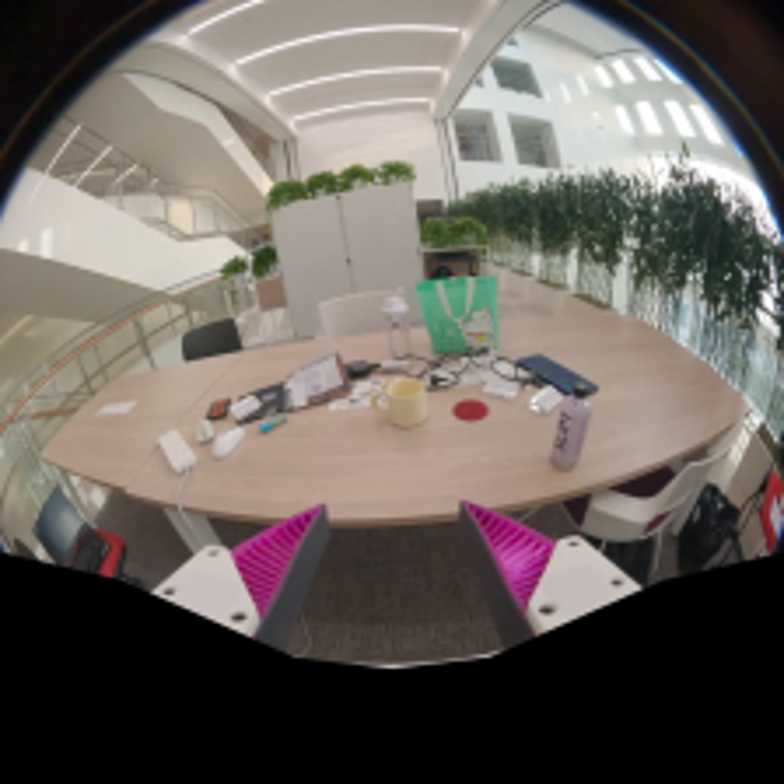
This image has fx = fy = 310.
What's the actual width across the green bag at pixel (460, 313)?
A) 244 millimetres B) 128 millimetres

A)

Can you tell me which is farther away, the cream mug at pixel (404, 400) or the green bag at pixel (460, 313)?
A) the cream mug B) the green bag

B)

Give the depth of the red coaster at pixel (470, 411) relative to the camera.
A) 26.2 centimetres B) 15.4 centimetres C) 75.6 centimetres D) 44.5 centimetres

C)

